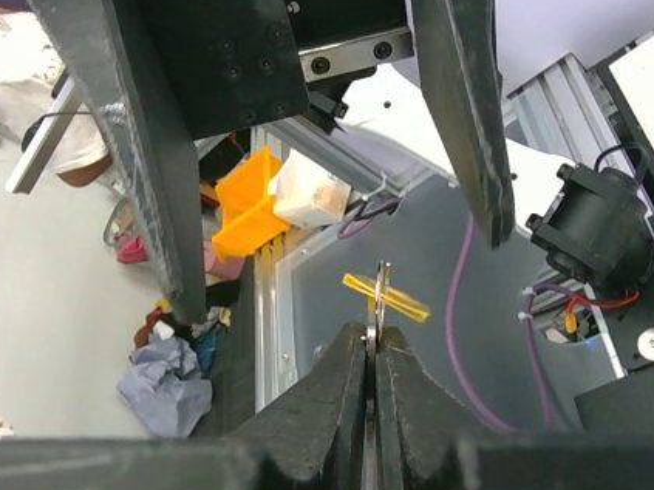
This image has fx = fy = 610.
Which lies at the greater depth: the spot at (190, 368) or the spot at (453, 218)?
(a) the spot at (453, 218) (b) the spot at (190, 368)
b
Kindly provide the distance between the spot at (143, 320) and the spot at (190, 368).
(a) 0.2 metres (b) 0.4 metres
b
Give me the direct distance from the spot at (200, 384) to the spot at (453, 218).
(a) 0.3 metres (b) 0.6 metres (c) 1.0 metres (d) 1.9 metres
d
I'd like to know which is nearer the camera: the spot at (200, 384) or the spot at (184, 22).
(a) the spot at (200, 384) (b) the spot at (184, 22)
b
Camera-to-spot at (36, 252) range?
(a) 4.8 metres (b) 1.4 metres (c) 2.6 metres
c
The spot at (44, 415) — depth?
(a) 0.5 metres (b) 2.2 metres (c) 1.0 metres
b
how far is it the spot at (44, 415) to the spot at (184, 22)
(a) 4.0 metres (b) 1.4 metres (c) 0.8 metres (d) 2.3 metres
d
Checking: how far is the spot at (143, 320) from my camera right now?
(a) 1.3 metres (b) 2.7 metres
b
